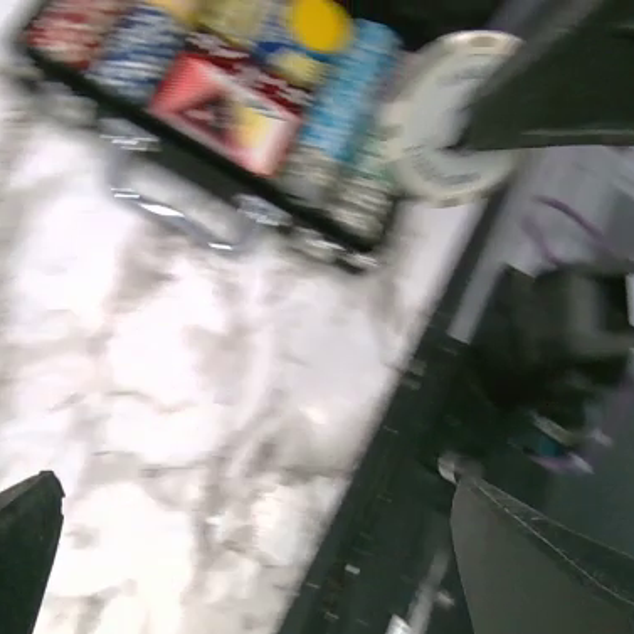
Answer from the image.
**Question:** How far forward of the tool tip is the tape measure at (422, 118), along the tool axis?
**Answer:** ~63 mm

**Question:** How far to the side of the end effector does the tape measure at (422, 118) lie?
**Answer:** 38 mm right

